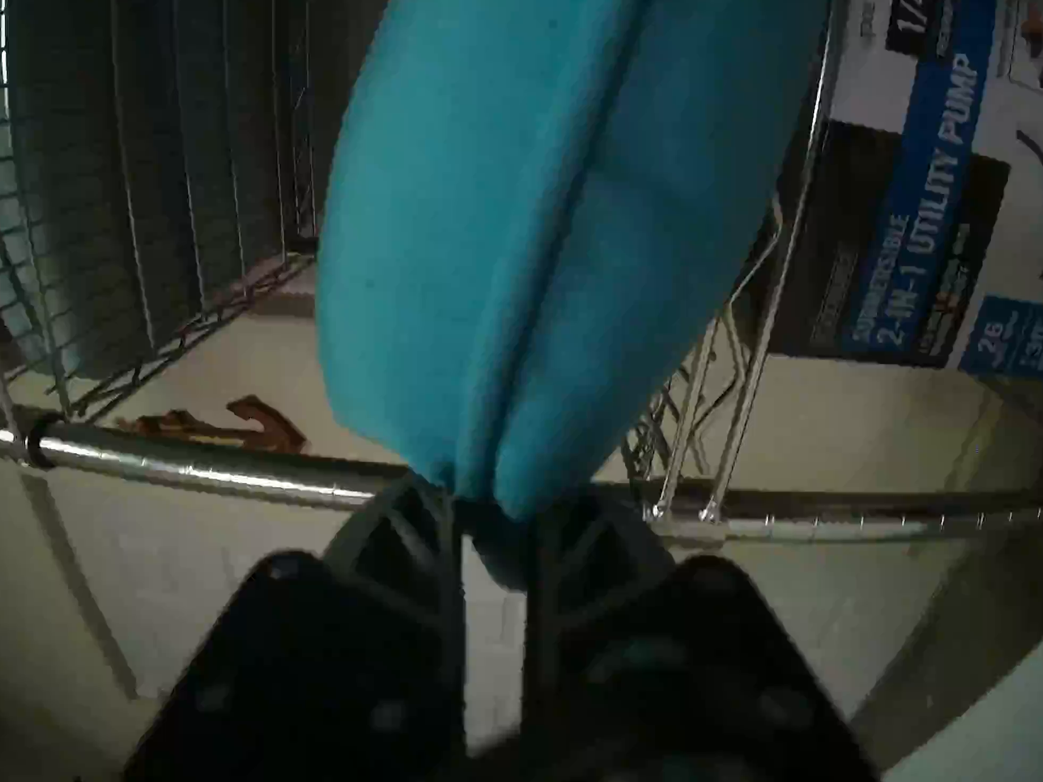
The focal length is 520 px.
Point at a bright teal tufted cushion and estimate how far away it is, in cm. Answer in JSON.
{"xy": [584, 79], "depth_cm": 6.8}
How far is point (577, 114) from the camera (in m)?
0.069
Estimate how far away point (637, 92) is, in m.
0.070
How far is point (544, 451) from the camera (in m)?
0.085
